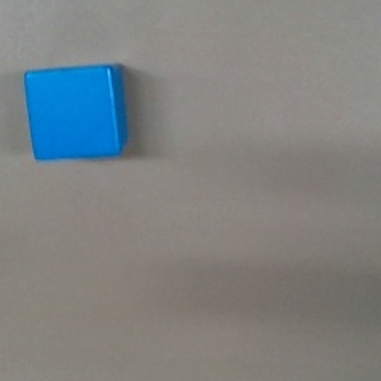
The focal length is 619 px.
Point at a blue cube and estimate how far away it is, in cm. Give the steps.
Position in the image: (75, 112)
Opposite edges: (74, 67), (80, 158)
Size in pixels = √((80 - 74)² + (158 - 67)²) = 91 px
Actual size ≈ 5.0 cm
Distance = focal length · actual size / size in pixels = 619 · 5.0 / 91 = 34.0 cm
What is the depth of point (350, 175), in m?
0.40
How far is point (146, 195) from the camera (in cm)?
39.7
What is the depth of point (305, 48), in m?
0.38
